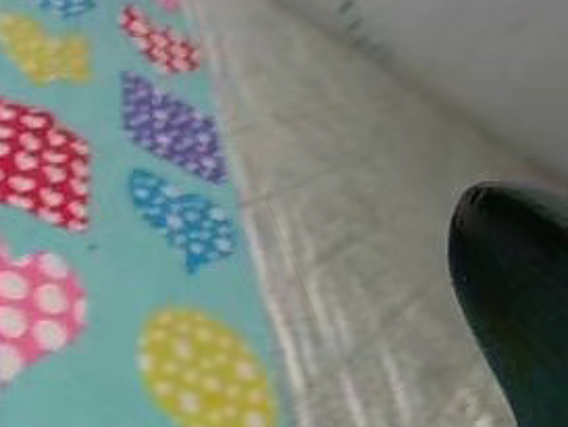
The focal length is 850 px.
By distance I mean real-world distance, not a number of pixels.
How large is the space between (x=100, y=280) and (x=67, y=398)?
12.5 cm

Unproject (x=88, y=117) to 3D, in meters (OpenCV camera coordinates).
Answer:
(-0.191, -0.094, 0.810)

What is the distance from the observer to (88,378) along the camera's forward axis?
58.6 centimetres

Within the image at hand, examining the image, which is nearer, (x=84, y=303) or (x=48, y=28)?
(x=84, y=303)

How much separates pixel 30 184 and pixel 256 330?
23.8cm

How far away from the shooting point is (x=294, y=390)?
74.8 cm

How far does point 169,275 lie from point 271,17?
2.566ft

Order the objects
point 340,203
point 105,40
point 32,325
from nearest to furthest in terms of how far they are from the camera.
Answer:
point 32,325 → point 105,40 → point 340,203

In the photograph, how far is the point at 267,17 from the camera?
1.39 metres

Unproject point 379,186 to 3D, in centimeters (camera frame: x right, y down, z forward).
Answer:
(13.1, -3.9, 120.8)

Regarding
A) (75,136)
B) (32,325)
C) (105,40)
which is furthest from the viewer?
(105,40)

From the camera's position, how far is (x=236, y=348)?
2.369 ft

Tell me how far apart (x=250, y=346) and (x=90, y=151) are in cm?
23.1

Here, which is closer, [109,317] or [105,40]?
[109,317]

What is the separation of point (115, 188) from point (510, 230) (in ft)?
2.26

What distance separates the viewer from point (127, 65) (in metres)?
0.94

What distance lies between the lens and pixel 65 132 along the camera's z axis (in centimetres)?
76.5

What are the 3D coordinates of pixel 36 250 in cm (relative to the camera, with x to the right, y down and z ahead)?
(-18.9, 3.0, 63.3)

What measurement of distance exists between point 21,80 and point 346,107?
2.217 feet

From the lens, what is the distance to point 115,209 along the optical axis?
741mm

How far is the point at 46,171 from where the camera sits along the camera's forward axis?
707mm

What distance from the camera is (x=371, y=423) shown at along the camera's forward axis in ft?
2.60

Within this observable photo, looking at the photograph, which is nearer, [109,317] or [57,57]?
[109,317]
